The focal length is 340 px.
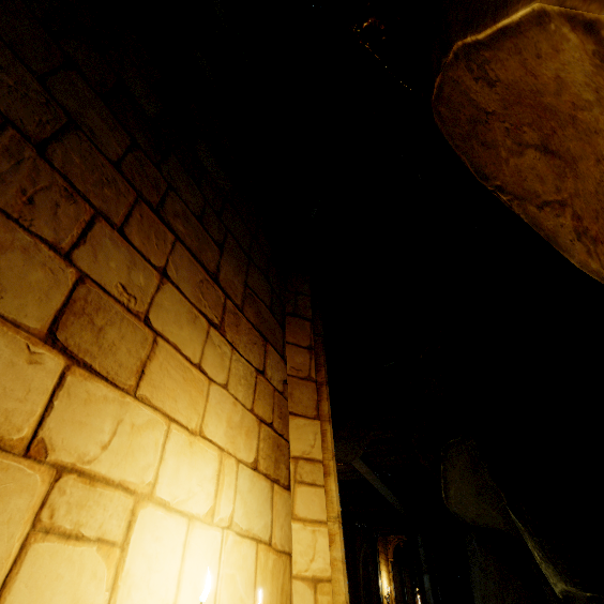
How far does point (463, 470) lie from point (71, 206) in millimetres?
6396

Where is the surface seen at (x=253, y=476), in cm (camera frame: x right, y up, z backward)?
(-29, -103, -202)

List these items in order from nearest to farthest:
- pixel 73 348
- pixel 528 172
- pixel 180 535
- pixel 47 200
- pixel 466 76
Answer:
pixel 73 348 → pixel 47 200 → pixel 180 535 → pixel 466 76 → pixel 528 172

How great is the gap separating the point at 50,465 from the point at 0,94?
136 cm

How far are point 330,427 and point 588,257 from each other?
6.69 feet

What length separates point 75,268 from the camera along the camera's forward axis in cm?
134

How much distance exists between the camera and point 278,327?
3127 millimetres

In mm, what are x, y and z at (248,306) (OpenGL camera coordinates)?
(-426, -40, -2691)

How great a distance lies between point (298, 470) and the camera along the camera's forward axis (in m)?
2.49

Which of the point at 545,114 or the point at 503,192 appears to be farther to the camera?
the point at 503,192

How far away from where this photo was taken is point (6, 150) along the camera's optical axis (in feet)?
3.99

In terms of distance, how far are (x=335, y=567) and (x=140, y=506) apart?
1.50 meters

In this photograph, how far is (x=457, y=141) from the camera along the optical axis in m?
2.39

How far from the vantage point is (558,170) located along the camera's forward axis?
183cm

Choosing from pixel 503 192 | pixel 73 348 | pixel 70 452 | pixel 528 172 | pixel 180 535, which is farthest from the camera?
pixel 503 192

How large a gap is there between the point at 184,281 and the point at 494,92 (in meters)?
1.93

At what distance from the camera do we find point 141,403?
1.43 m

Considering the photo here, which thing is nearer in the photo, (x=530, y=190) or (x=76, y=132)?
(x=76, y=132)

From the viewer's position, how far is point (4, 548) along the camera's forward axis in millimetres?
877

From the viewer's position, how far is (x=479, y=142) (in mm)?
2226

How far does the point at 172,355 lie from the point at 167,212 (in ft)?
2.92

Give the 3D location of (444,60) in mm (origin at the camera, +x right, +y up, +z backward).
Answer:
(764, 1298, -1862)

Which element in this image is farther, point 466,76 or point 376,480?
point 376,480
